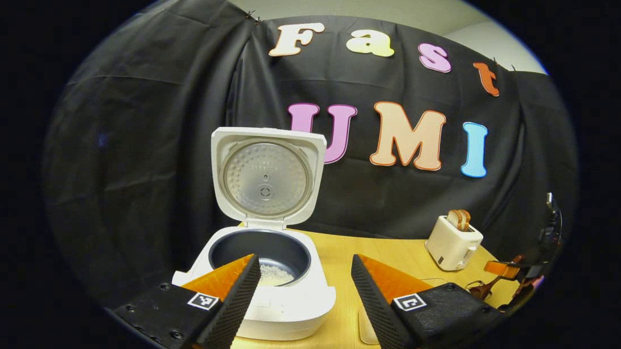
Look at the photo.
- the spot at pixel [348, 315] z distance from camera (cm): 27.4
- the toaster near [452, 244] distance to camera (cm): 39.0
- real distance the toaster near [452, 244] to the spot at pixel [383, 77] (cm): 75.3
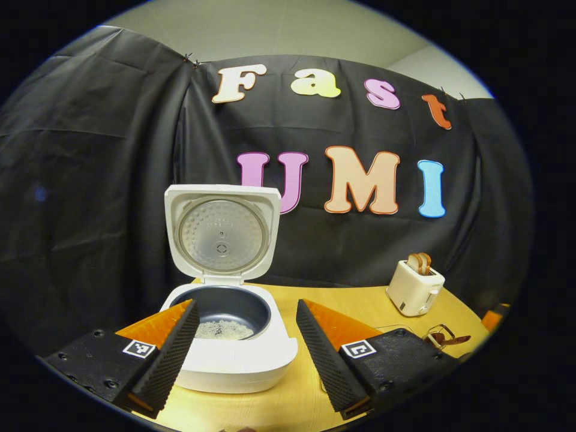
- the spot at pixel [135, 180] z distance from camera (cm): 50.8
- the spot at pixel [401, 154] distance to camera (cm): 67.5
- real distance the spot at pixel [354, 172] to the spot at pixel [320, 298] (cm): 54.3
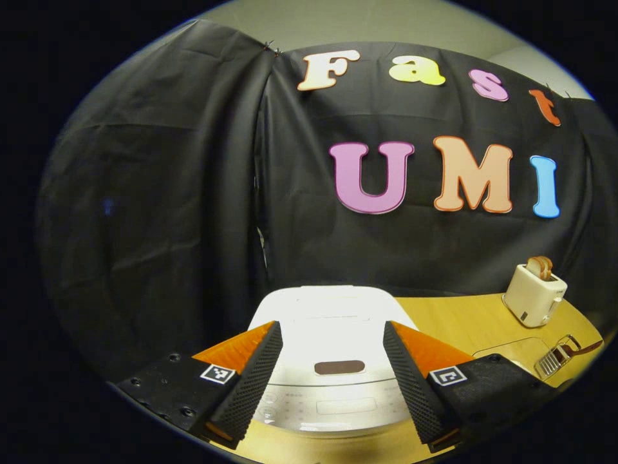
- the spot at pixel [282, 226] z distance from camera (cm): 75.1
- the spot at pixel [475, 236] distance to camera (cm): 55.0
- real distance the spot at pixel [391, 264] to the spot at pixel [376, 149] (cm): 47.2
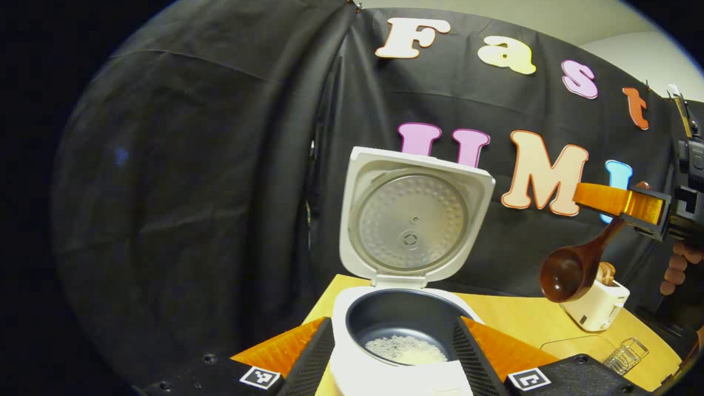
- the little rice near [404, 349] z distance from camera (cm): 31.4
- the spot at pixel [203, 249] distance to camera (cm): 41.9
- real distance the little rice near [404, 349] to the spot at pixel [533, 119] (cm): 83.4
